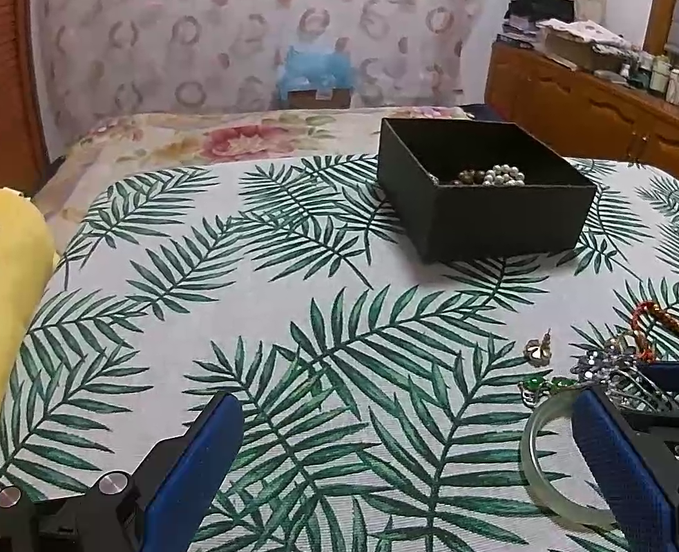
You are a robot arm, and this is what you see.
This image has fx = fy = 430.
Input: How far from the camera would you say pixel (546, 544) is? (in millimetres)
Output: ~129 millimetres
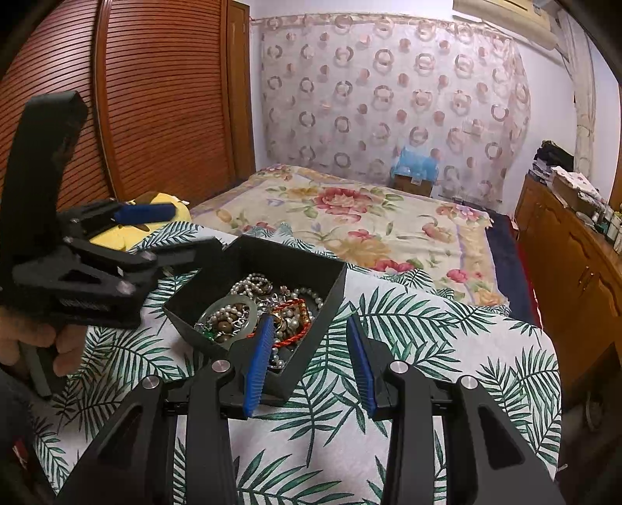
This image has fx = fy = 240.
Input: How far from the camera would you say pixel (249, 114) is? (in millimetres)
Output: ~1861 millimetres
